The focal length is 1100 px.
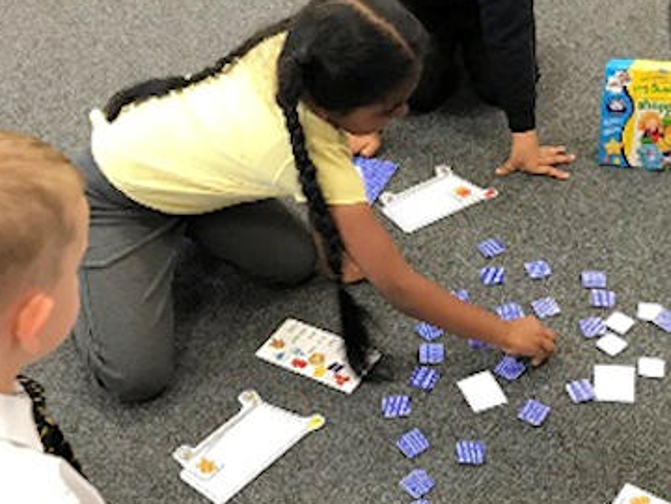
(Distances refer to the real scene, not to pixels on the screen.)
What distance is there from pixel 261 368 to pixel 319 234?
416 mm

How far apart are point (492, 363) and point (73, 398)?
31.6 inches

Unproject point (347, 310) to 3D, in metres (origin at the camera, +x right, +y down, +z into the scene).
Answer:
(0.02, 0.11, 2.01)

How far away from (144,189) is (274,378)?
0.44 m

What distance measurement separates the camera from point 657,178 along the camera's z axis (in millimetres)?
2474

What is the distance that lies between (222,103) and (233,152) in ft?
0.29

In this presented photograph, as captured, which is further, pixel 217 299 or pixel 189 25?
pixel 189 25

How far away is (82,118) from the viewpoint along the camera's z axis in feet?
9.49

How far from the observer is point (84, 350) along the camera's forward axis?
217cm

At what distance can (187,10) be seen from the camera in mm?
3291

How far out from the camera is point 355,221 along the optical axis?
1.82 metres

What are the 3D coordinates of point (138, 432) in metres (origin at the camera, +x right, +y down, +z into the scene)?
(-0.36, 0.33, 2.08)

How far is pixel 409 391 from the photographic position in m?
2.07

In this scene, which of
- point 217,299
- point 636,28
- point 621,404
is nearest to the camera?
point 621,404

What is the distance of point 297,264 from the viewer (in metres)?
2.29

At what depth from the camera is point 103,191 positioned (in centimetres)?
216

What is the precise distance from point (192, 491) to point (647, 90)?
4.16 ft

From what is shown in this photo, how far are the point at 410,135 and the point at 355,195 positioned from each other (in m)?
0.92

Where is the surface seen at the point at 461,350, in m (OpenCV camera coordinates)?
(0.24, 0.19, 2.13)

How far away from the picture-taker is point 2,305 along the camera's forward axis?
111cm

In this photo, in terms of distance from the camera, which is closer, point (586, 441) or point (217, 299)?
point (586, 441)

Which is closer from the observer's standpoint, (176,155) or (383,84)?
(383,84)

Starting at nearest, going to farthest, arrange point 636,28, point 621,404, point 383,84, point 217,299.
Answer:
point 383,84
point 621,404
point 217,299
point 636,28
